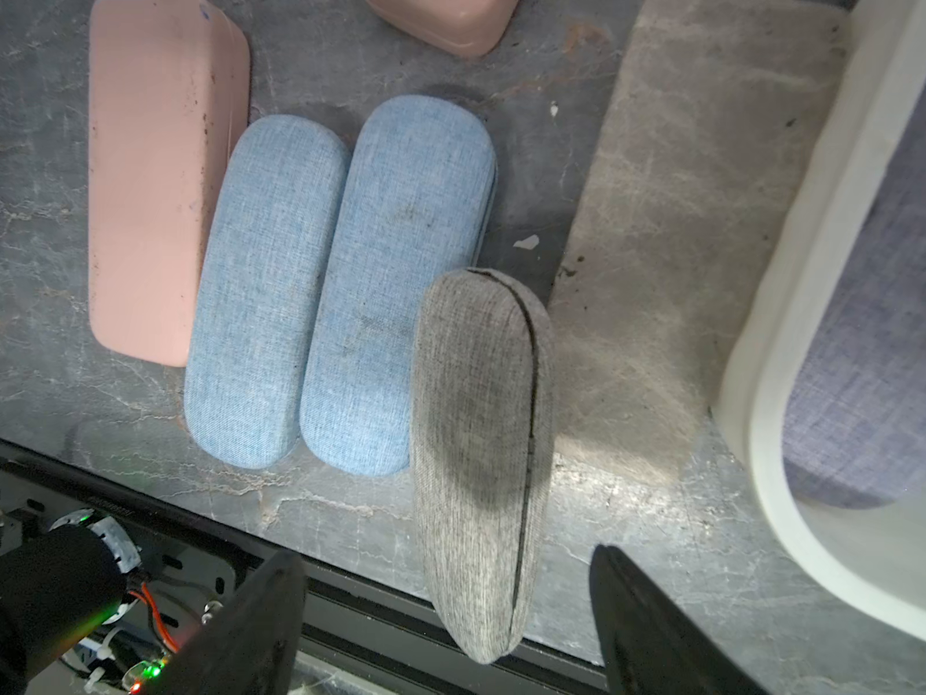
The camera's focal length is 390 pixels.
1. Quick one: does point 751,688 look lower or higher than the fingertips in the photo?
lower
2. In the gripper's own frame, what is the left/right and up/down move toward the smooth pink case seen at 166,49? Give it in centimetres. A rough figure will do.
13 centimetres left / 12 centimetres up
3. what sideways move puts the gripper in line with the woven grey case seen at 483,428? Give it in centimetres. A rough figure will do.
1 centimetre right
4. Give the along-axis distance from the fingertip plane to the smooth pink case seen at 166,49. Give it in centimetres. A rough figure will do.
roughly 15 centimetres
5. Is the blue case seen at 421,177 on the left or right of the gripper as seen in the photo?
left
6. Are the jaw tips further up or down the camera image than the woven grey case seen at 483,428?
down
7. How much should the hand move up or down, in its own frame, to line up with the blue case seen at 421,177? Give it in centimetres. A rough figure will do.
7 centimetres up
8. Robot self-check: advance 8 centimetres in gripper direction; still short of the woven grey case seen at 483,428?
no
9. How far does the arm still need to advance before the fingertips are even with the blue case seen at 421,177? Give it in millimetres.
roughly 103 millimetres
